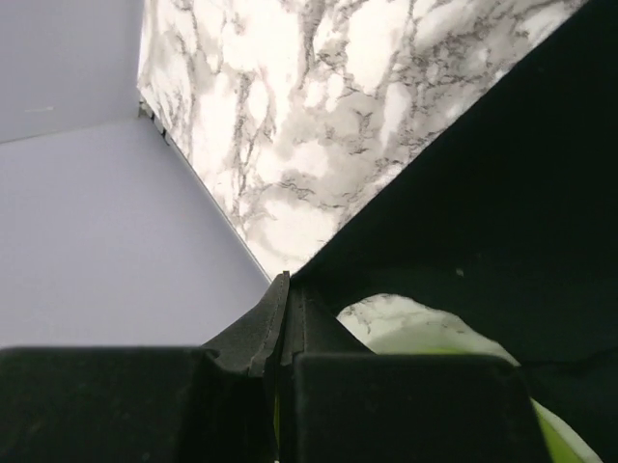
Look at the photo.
1. Compare the surface at <246, 77> with the surface at <501, 145>: which one is closer to the camera?
surface at <501, 145>
2. Determine the distance from the surface at <227, 95> to the surface at <125, 228>. Report lengths in inches. Roughly is fine. Leave out the unit.
8
3. is the surface at <227, 95> nearer to camera compared to the surface at <535, 83>
Yes or no?
no
4. Given the surface at <125, 228> and the surface at <505, 247>, return the one closer to the camera.
surface at <505, 247>
